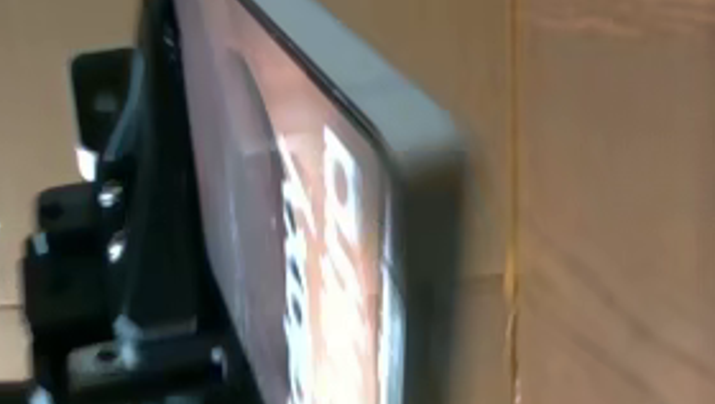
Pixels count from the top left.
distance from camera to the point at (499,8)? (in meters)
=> I'd say 0.819m.
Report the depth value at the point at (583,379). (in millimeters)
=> 678mm from the camera.
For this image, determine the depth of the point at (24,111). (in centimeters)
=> I'd estimate 82.2cm.
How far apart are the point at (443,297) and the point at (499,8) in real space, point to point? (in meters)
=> Close to 0.777m.
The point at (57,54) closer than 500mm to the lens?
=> no
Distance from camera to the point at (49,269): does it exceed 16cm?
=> yes
